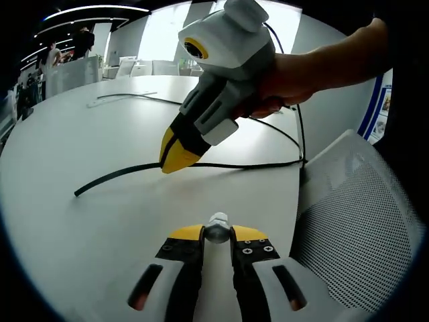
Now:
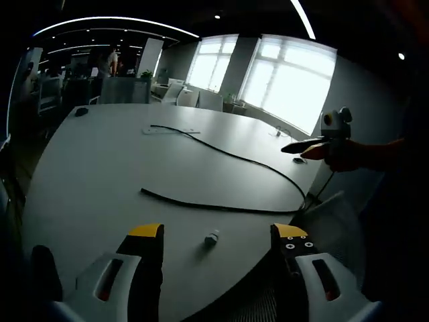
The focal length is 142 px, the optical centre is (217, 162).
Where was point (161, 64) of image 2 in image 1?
[110, 47]
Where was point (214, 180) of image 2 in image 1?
hidden
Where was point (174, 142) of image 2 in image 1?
[126, 107]
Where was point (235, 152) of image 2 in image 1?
hidden
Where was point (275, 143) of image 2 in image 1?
hidden
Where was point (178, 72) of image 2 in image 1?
[129, 50]
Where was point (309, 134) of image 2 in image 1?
hidden
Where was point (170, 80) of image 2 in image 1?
[121, 59]
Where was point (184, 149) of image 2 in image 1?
[137, 110]
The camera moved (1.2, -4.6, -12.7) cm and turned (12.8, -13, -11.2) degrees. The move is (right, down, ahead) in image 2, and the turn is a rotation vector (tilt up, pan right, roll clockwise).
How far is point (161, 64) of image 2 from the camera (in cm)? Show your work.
Same point in image 1: (110, 47)
Lens distortion: too large to triangulate
Depth ≈ 554.2 cm
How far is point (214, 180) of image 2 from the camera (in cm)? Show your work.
Same point in image 1: hidden, so can't triangulate
Depth ≈ 41.9 cm
